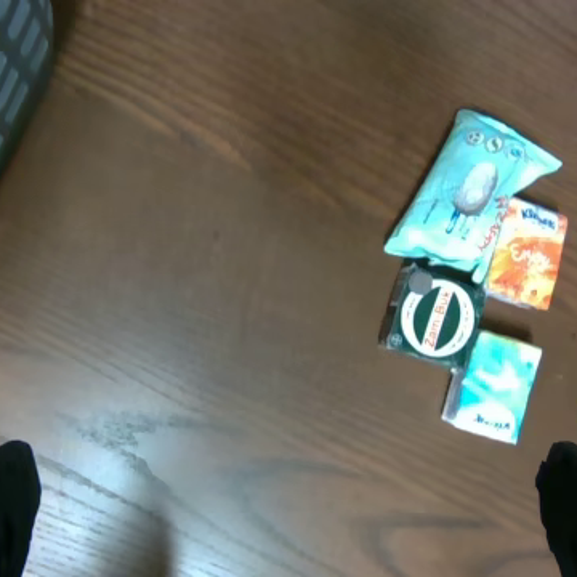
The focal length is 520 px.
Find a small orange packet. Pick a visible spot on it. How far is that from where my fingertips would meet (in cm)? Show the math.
Where the fingertips would meet: at (279, 473), depth ≈ 9.5 cm
Small orange packet: at (531, 239), depth ≈ 38.0 cm
Ahead = object depth − fingertip depth = 38.0 − 9.5 = 28.5 cm
Right of the fingertips ≈ 18.2 cm
Down from the fingertips ≈ -7.0 cm
Straight-line distance = √(ahead² + right² + down²) = √(28.5² + 18.2² + (-7.0)²) = 34.5 cm
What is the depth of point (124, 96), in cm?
37.7
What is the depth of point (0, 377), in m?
0.37
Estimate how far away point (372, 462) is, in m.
0.40
